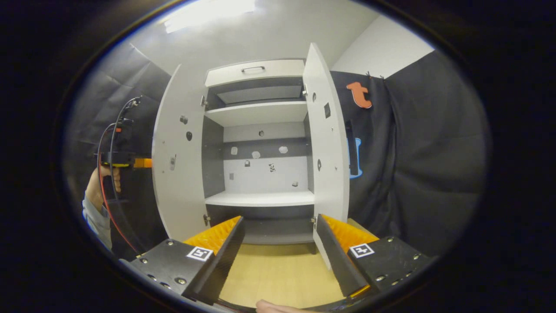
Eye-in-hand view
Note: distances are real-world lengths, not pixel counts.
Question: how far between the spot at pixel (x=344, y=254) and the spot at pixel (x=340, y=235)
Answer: Best guess: 36 mm.

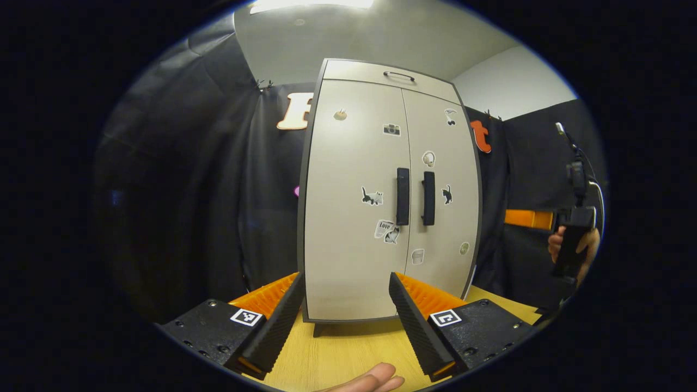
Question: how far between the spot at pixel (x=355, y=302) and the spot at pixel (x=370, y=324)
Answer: Best guess: 270 mm.

